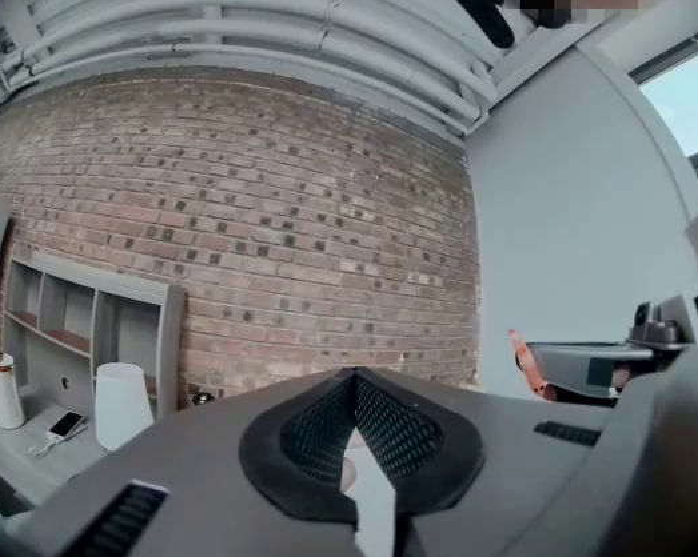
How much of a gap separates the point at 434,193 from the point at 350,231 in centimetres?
57.5

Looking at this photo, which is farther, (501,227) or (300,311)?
(501,227)

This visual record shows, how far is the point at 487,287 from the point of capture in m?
1.01

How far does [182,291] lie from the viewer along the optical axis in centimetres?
53.6

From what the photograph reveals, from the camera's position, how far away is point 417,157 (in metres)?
1.01

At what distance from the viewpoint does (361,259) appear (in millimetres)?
807

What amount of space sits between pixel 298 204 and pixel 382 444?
0.79m

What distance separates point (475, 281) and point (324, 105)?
50.00 inches

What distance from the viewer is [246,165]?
0.69 m

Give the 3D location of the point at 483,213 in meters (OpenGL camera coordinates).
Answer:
(0.832, 0.397, -1.071)

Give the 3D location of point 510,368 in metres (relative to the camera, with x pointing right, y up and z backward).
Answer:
(0.806, -0.460, -0.804)

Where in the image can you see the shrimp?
(527, 364)

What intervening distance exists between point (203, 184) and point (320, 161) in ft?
1.60

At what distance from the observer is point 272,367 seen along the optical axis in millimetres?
646

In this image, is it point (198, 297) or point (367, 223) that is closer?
point (198, 297)

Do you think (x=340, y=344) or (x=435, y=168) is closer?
(x=340, y=344)

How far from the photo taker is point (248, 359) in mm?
623

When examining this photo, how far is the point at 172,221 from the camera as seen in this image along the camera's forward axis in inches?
22.75
